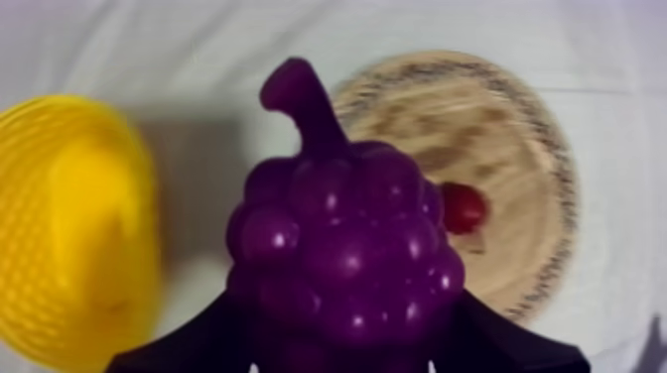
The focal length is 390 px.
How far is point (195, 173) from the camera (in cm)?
38.5
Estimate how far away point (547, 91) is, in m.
0.42
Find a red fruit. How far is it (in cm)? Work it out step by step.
Location: (463, 208)
Edges: (463, 184), (468, 233)
Size in pixels = √((468 - 463)² + (233 - 184)²) = 49 px
Real size ≈ 5.1 cm
Distance = focal length × real size / size in pixels = 390 × 5.1 / 49 = 40.6 cm
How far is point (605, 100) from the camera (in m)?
0.42
